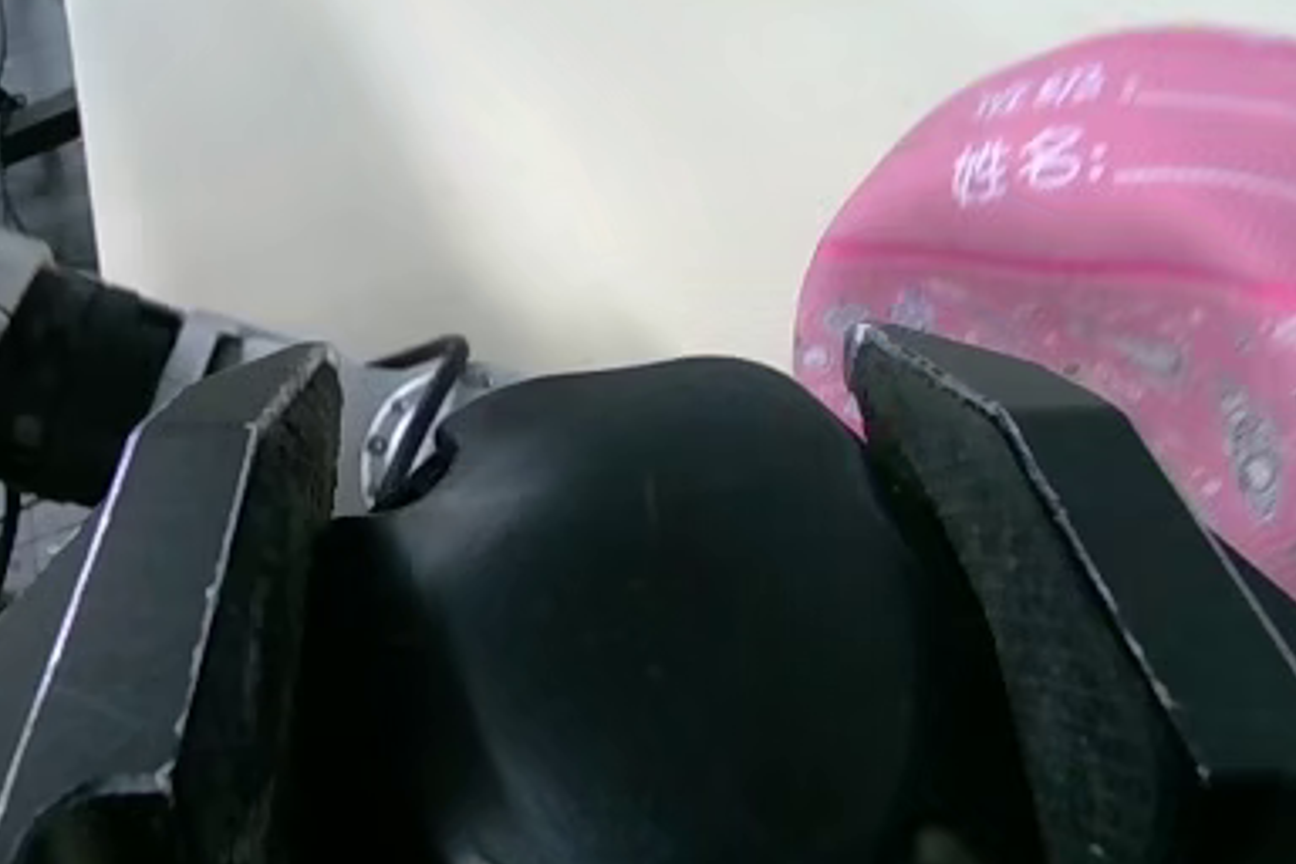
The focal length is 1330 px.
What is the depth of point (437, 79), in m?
0.627
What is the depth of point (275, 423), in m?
0.084
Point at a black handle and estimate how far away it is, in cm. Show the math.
Pixel: (619, 680)
Edge pixels: (302, 735), (1010, 735)
Size in pixels = 1010 - 302 = 708 px
True size ≈ 4.1 cm
Depth = focal length × true size / size in pixels = 1330 × 4.1 / 708 = 7.7 cm
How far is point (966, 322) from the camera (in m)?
0.309
